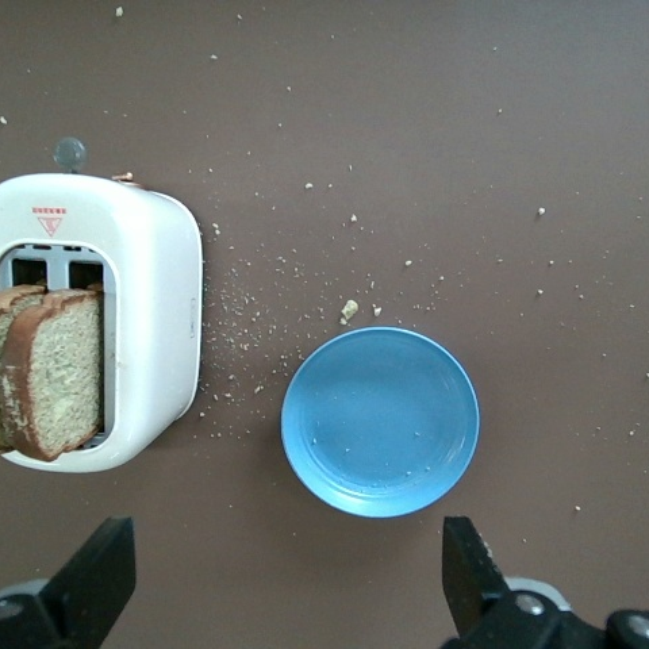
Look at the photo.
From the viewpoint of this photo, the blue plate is 54 cm away.
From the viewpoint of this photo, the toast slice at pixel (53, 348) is 33 cm away.
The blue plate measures 20 cm across.
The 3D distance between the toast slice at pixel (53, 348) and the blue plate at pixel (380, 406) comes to 32 cm.
